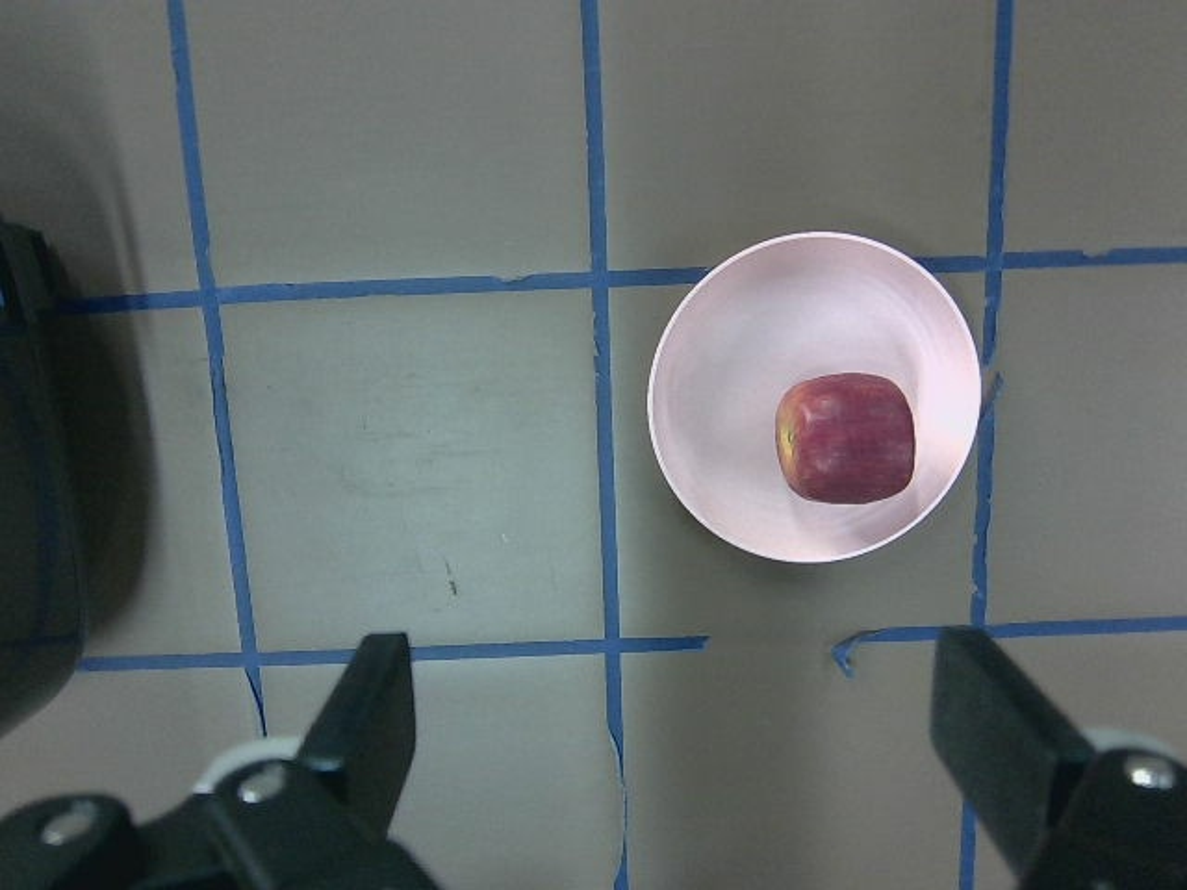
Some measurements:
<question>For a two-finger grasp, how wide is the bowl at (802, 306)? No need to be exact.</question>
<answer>8 in or so.</answer>
